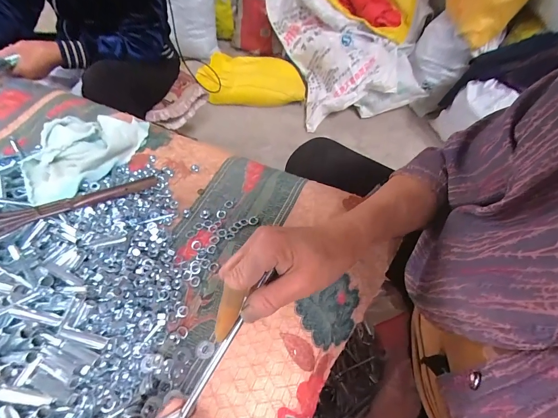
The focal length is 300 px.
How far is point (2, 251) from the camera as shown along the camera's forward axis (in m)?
0.37

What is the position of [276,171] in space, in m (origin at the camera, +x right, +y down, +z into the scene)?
(-0.005, -0.060, 0.477)

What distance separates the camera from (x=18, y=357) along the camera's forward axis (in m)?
0.28

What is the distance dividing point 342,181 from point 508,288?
398 mm

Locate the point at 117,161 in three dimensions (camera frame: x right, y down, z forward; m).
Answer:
(-0.256, -0.076, 0.469)

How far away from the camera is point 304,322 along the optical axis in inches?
12.86

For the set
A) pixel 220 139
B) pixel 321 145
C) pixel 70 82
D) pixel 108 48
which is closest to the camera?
pixel 321 145

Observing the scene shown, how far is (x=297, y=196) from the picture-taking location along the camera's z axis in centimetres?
43.3

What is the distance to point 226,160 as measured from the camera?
0.48m

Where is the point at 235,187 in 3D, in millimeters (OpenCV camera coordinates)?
(-65, -32, 449)

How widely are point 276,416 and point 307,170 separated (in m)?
0.43

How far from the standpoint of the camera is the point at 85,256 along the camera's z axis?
34.7cm

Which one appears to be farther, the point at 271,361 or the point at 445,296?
the point at 271,361

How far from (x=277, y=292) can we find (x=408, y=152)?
120.9cm

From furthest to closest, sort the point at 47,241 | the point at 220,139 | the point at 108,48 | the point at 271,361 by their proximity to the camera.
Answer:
the point at 220,139 → the point at 108,48 → the point at 47,241 → the point at 271,361

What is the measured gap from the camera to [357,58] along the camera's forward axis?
4.888ft

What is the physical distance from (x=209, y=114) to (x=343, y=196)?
119.0 cm

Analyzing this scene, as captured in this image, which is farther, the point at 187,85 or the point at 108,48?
the point at 187,85

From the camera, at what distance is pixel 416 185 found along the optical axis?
0.33 metres

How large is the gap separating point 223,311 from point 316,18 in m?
1.58

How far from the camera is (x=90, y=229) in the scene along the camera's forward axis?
372 mm

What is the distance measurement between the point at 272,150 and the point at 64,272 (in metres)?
1.04
